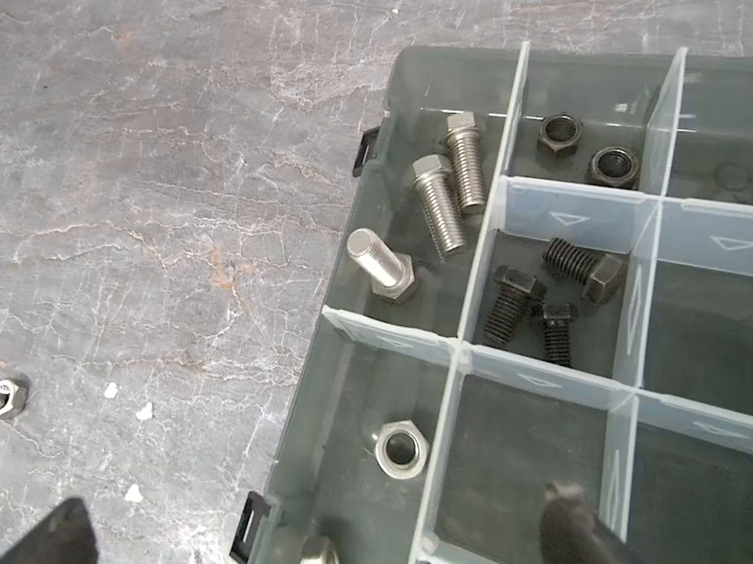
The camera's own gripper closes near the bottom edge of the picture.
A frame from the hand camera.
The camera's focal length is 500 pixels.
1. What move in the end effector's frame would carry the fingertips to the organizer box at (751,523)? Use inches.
Right 6.8 in; down 3.4 in; forward 2.6 in
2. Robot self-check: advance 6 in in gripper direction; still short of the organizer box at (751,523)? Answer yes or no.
No
